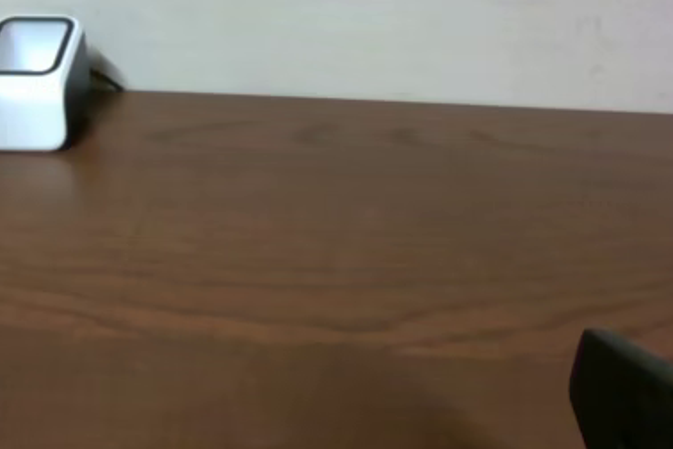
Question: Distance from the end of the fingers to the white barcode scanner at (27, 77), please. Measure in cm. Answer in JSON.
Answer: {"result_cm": 44.4}

